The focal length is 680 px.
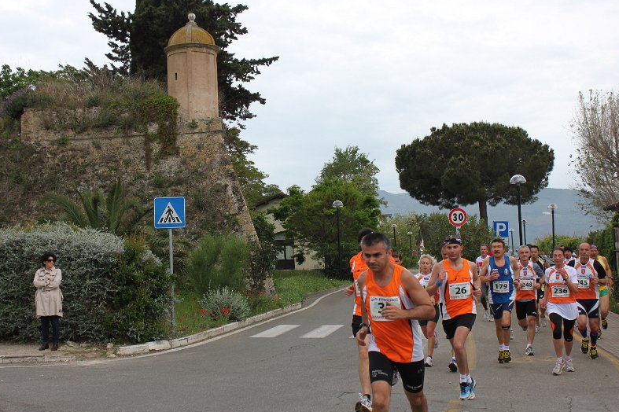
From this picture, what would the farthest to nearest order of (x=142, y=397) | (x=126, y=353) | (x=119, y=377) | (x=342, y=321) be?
(x=342, y=321) → (x=126, y=353) → (x=119, y=377) → (x=142, y=397)

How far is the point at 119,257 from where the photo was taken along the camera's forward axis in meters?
13.7

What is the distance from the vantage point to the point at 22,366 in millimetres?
11532

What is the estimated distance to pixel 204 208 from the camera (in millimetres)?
29253

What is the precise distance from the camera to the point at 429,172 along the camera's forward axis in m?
60.4

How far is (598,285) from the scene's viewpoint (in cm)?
1223

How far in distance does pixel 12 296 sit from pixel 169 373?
16.7ft

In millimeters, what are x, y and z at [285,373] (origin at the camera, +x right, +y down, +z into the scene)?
(-353, 2498, 10230)

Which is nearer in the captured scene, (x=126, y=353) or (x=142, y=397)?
(x=142, y=397)

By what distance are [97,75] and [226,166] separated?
867 centimetres

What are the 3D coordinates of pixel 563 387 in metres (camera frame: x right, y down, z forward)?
(3.25, 2.32, 8.82)

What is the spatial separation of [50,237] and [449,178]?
4684 cm

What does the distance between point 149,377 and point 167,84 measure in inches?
1037

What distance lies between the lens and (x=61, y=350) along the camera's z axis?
13.0 metres

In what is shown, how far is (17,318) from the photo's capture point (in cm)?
1368

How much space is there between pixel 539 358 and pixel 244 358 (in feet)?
16.4

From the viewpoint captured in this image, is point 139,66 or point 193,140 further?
point 139,66

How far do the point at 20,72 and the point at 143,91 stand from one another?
42.3 feet

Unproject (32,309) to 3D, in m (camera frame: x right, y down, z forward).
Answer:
(-5.55, 2.07, 13.64)

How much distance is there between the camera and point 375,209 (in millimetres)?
50783

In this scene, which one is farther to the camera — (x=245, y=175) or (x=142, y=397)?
(x=245, y=175)

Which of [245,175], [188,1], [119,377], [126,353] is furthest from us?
[245,175]

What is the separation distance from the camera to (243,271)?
70.8 ft
